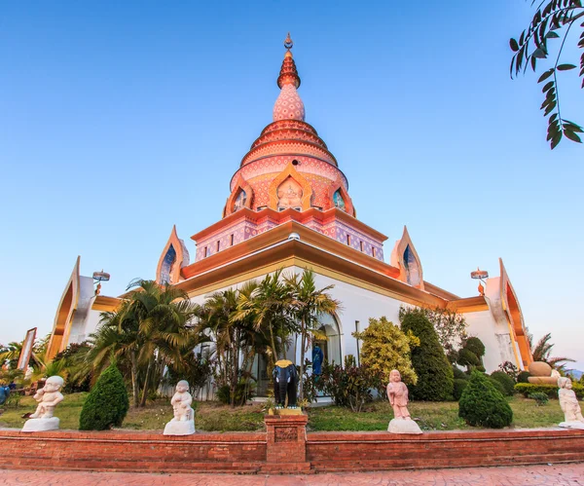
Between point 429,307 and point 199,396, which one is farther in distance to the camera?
point 429,307

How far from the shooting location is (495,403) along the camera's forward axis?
279 inches

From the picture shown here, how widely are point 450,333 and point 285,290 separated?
9.73m

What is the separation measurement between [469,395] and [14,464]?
8037 millimetres

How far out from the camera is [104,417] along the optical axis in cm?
639

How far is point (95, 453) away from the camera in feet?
18.3

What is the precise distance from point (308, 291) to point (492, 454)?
4.20m

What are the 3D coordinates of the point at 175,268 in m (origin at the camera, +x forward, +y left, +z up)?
(17.83, 5.56, -1.21)

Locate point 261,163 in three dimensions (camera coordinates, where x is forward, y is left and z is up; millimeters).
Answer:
(19422, 1596, 4155)

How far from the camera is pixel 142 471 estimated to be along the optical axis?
5.36 meters

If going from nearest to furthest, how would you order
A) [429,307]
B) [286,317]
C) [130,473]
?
[130,473] < [286,317] < [429,307]

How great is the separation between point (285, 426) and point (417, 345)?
7.28 m

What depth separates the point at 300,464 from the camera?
5.23 m

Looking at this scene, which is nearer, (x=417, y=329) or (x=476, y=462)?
(x=476, y=462)

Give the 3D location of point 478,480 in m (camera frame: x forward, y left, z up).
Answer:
(4.91, -2.45, -3.13)

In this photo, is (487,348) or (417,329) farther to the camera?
(487,348)

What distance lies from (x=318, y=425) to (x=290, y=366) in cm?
126

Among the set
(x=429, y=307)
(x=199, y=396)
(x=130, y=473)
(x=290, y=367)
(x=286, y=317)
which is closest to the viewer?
(x=130, y=473)

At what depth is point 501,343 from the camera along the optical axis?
55.8 ft

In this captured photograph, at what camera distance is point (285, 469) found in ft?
17.0

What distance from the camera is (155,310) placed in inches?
384

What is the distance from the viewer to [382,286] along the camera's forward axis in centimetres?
1369

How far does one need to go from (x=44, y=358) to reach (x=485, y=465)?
18581 millimetres
